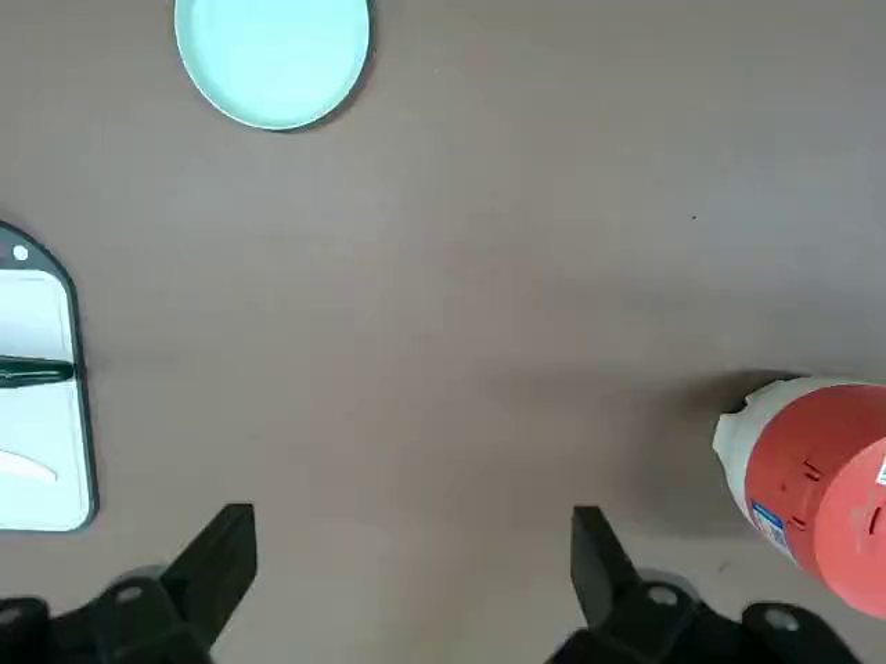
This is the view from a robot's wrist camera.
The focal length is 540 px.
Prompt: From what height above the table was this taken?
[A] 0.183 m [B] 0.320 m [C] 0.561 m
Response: C

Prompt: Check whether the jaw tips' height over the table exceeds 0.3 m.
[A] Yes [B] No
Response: A

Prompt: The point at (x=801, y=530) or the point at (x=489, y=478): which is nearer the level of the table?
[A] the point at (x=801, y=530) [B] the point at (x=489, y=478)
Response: B

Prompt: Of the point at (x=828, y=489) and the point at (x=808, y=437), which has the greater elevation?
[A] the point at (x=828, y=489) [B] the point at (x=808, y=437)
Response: A

